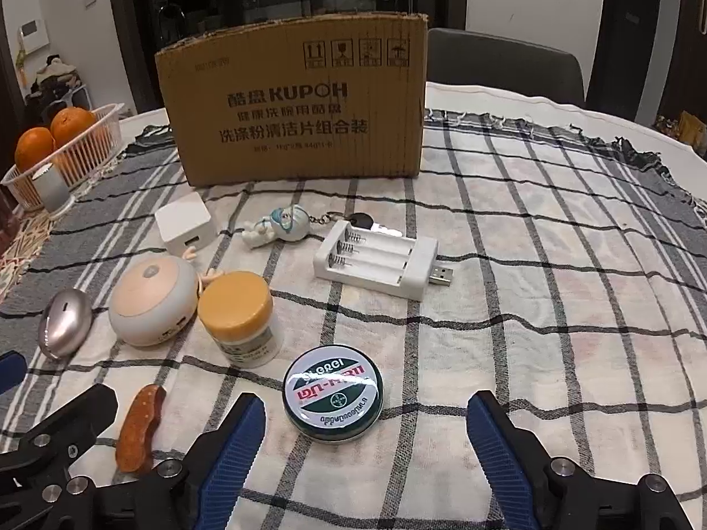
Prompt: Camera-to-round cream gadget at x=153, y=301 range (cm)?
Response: 18.7cm.

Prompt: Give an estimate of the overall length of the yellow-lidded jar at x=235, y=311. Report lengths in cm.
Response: 5.4cm.

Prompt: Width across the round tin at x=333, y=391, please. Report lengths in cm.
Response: 4.8cm.

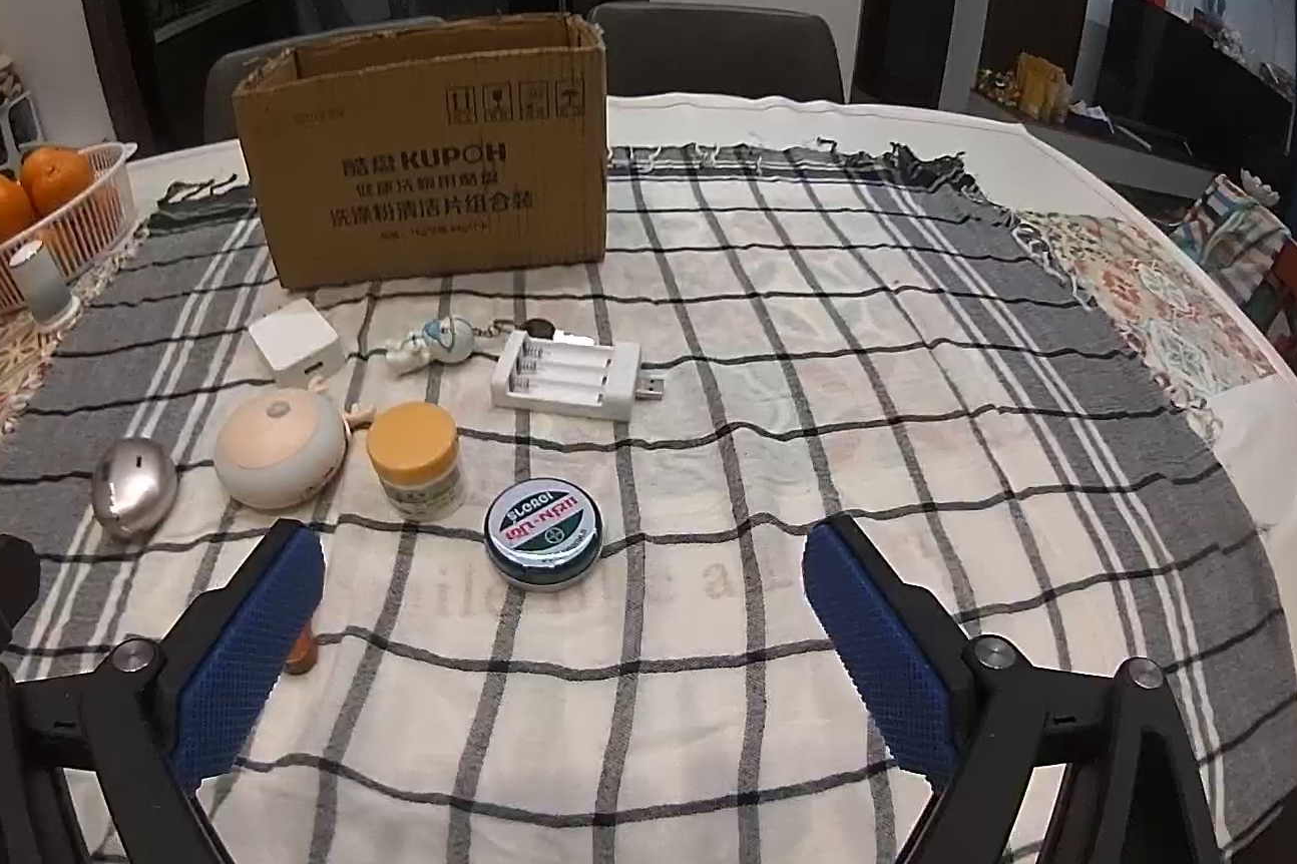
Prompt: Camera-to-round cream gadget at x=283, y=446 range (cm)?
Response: 26.8cm.

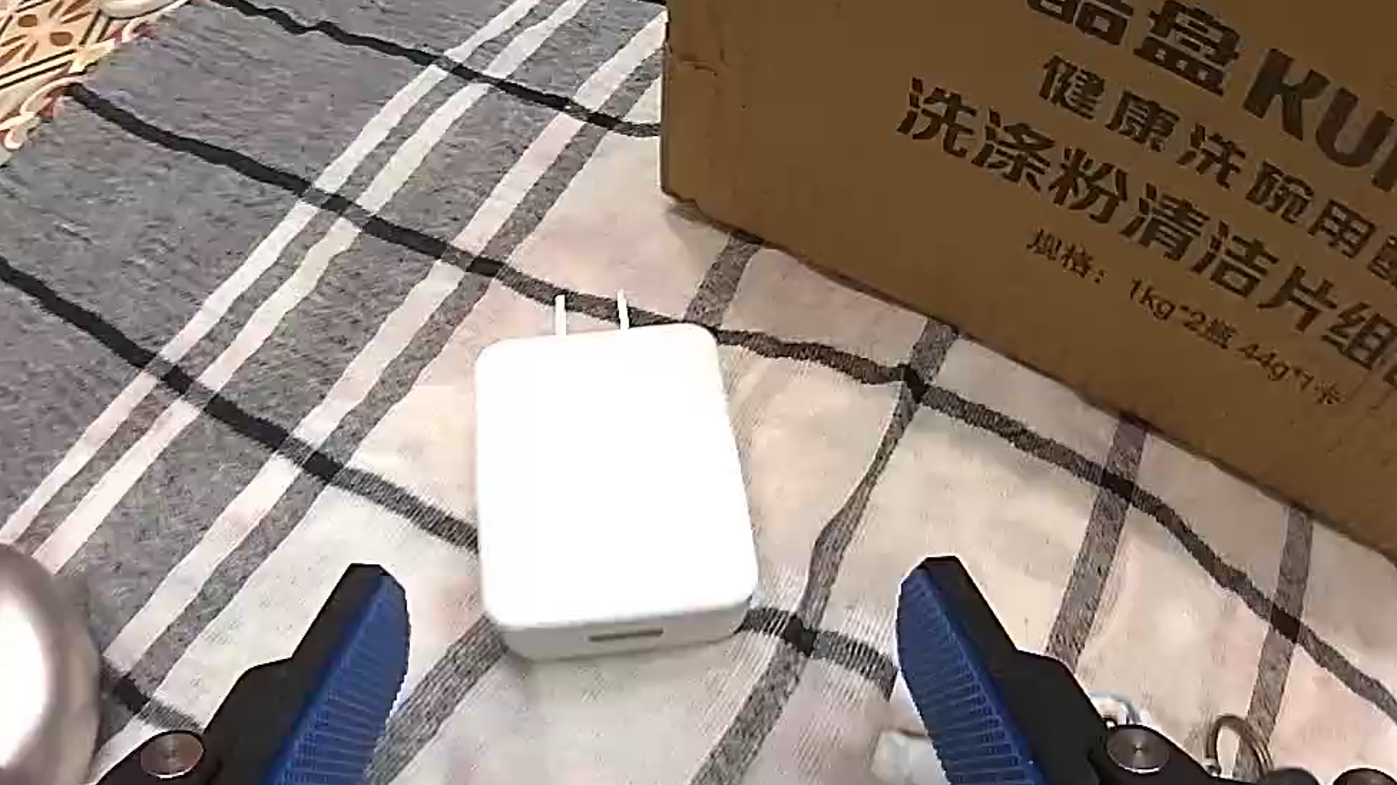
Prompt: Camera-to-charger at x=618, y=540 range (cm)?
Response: 14.0cm.

